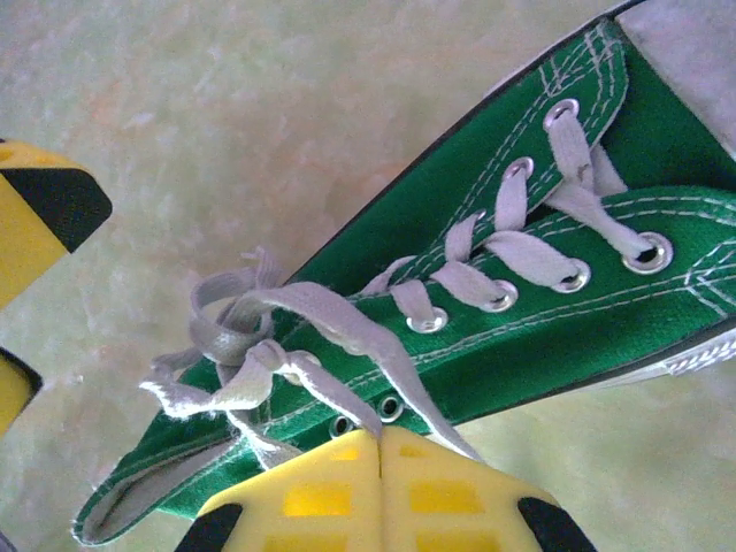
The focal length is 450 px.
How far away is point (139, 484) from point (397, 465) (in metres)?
0.09

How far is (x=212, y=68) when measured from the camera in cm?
23.1

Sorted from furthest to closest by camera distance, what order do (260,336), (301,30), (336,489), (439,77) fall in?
(301,30) → (439,77) → (260,336) → (336,489)

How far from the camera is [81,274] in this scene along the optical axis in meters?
0.27

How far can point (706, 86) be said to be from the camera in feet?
0.30

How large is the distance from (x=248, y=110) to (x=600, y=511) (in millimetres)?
211

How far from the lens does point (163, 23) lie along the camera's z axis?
256mm

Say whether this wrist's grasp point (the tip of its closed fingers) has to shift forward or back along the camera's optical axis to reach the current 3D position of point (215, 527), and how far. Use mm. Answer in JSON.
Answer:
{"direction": "back", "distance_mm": 35}

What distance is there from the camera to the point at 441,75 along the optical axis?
0.547ft

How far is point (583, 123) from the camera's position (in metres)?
0.10

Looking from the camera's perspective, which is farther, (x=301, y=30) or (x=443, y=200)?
(x=301, y=30)

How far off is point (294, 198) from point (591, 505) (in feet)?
0.51

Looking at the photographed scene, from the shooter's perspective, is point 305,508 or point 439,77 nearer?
point 305,508

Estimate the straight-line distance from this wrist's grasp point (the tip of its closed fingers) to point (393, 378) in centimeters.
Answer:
1.6

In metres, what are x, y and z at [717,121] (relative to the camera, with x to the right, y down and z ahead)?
(0.070, -0.031, 0.090)

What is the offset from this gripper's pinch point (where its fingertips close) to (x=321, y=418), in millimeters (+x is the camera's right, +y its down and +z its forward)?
(-15, 0, 23)

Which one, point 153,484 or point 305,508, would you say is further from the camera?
point 153,484

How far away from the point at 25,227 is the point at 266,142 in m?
0.10

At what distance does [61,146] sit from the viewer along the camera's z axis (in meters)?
0.30

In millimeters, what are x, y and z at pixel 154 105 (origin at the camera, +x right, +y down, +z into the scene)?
(-123, -97, 251)

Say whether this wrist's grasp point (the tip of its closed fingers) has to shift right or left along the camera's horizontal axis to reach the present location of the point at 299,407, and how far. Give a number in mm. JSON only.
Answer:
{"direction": "left", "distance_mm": 20}

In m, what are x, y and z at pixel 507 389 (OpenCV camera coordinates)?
(0.035, 0.029, 0.115)

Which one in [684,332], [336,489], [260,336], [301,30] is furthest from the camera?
[301,30]

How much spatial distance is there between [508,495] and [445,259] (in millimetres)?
57

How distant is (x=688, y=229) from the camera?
0.09m

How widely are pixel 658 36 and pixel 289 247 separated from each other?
0.14 m

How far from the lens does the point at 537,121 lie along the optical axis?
0.376ft
